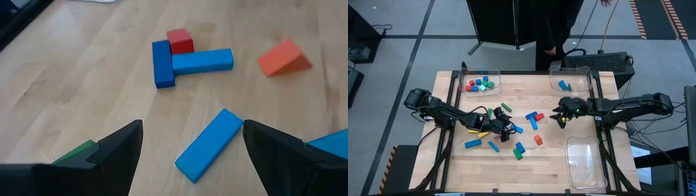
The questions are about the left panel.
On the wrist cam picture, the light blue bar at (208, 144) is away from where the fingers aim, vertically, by 4.3 centimetres down.
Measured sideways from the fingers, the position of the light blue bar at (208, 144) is 2.2 centimetres right.
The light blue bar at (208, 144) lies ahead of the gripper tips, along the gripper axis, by 4.7 centimetres.
